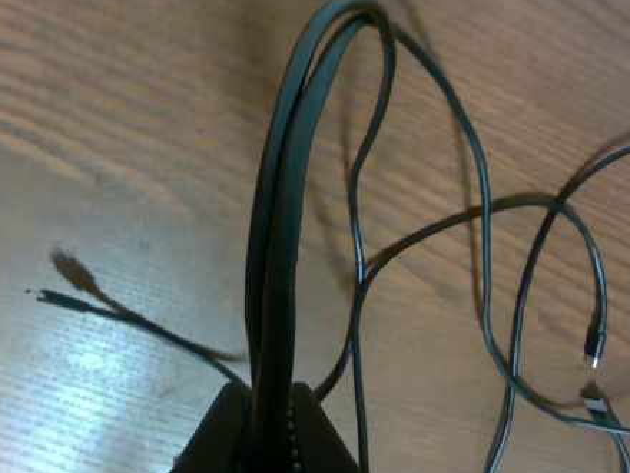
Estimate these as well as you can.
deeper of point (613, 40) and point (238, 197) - Point (613, 40)
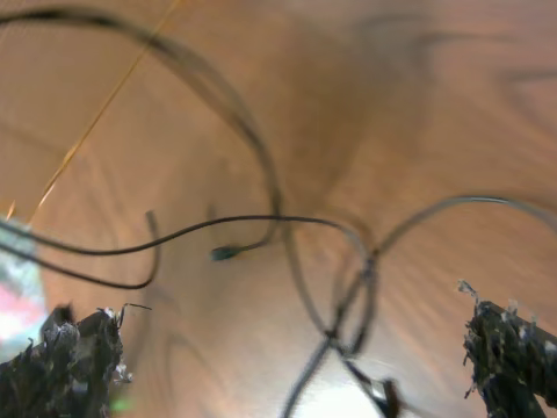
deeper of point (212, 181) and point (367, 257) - Point (212, 181)
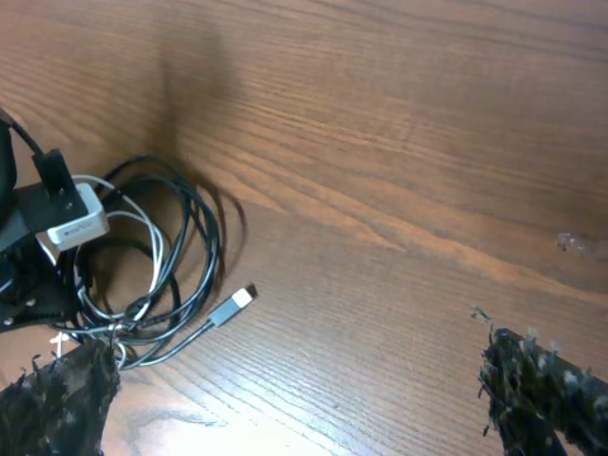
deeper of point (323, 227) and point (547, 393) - Point (323, 227)
